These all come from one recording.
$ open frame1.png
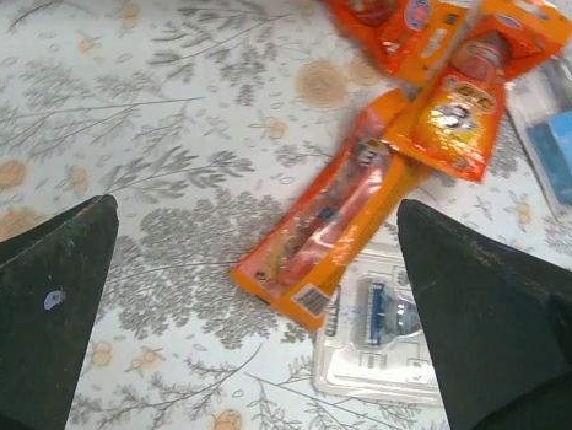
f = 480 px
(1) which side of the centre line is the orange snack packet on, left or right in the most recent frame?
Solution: Right.
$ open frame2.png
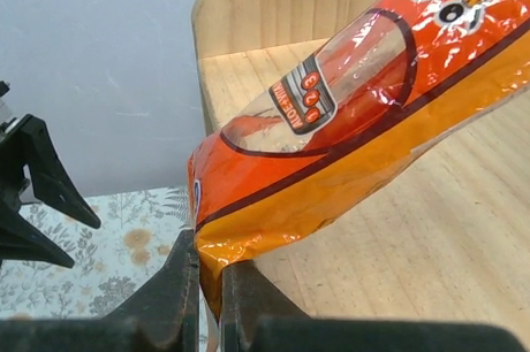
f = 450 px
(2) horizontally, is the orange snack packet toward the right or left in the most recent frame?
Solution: Right.
